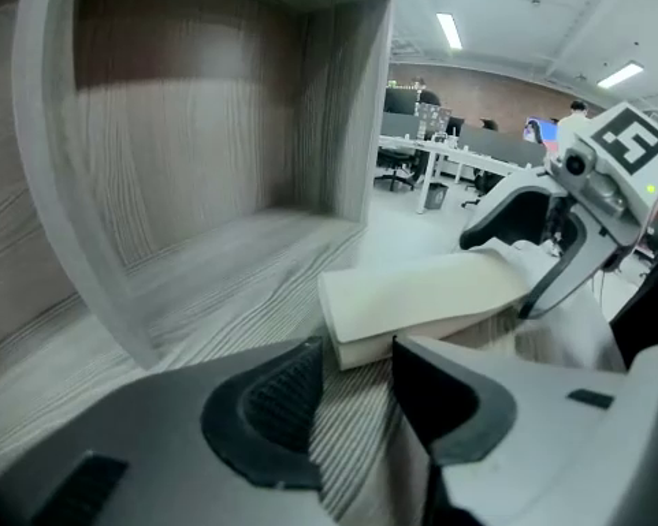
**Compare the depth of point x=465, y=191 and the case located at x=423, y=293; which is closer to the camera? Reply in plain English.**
The case located at x=423, y=293, I think.

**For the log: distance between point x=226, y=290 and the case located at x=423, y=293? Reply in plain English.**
I get 15.1 centimetres.

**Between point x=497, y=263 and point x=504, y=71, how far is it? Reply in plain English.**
Approximately 568.3 centimetres.

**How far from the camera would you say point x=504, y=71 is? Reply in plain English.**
About 219.9 centimetres from the camera.

